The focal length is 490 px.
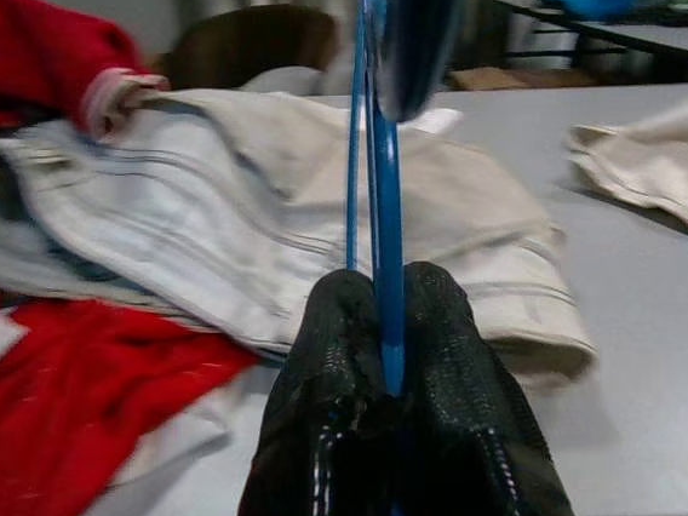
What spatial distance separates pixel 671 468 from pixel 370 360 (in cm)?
18.2

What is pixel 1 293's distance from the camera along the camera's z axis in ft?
0.773

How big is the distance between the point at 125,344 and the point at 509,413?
18.3 cm

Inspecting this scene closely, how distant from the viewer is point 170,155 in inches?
10.02

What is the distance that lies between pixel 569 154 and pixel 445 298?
0.432m

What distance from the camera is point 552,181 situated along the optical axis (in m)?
0.400

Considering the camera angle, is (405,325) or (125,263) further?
(125,263)

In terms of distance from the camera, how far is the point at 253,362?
0.703ft

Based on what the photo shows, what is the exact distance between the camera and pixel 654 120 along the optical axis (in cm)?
42.3

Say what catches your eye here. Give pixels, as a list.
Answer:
- hanger (380,207)

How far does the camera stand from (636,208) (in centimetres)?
36.2

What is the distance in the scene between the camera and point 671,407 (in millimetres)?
207

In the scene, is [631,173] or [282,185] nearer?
[282,185]

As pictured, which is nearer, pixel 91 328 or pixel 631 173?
pixel 91 328

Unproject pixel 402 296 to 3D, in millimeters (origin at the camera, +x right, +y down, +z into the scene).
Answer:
(9, 6, 76)

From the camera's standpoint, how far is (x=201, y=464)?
177 mm

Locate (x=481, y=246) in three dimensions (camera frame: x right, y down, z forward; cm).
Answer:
(6.9, -0.6, 24.7)

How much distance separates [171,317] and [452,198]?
163 mm
